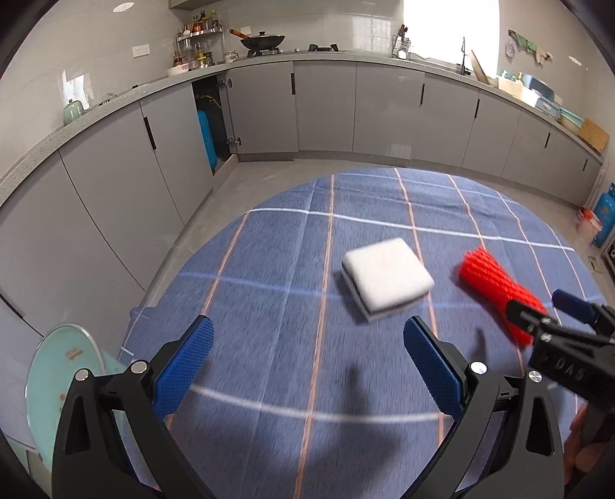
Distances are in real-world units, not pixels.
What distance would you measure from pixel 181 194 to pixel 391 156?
4.470ft

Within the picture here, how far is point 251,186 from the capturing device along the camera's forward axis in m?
1.43

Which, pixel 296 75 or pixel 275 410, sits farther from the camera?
pixel 296 75

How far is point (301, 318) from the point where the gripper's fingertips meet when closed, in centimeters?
4.3

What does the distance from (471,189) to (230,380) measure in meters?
0.37

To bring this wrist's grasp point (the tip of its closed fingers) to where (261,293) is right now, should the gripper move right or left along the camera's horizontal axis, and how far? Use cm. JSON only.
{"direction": "left", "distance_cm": 3.6}

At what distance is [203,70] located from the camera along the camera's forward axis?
0.88m

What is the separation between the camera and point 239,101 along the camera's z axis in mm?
1301

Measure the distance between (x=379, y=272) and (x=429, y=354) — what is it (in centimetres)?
9.1

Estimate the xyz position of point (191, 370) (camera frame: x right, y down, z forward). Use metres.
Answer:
(-0.049, 0.050, 0.083)

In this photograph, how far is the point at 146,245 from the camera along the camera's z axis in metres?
0.80

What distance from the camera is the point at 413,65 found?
0.98 m

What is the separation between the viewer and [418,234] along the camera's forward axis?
0.751 feet

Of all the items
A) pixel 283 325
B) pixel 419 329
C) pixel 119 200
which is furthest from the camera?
pixel 119 200

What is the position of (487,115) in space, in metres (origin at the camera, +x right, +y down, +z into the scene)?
(1.249, -0.955, 1.076)

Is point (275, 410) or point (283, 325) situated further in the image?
point (283, 325)

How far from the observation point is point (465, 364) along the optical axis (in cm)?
6.6

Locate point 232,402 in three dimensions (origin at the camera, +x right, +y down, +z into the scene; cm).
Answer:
(-4.8, 9.7, 12.5)

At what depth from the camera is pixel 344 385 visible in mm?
139

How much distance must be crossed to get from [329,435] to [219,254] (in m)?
0.17

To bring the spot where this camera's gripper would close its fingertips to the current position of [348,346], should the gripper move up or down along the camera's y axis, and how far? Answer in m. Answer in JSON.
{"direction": "down", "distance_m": 0.031}

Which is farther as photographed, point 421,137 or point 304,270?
point 421,137

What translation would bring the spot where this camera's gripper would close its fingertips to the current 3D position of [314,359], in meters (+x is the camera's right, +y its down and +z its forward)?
(0.005, 0.038, 0.020)

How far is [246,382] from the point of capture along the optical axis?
0.14m

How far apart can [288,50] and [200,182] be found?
3.493 feet

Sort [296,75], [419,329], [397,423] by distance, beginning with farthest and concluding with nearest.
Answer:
1. [296,75]
2. [397,423]
3. [419,329]

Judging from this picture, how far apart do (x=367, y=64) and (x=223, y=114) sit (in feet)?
3.29
